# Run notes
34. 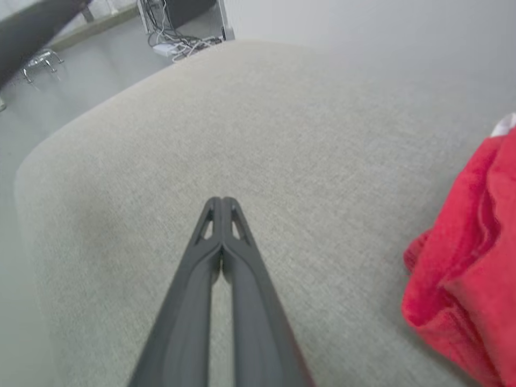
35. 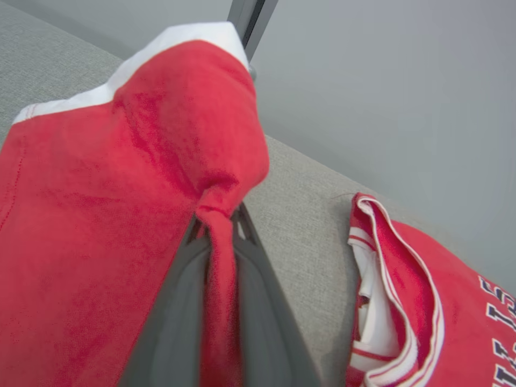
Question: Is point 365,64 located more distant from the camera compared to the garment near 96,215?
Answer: Yes

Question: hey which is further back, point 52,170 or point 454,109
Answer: point 454,109

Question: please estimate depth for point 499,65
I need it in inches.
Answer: 14.8

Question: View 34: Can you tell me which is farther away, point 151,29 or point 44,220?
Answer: point 151,29

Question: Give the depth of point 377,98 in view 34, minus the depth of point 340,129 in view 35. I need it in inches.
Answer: -10.0

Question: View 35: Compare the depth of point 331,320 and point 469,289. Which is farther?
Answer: point 469,289

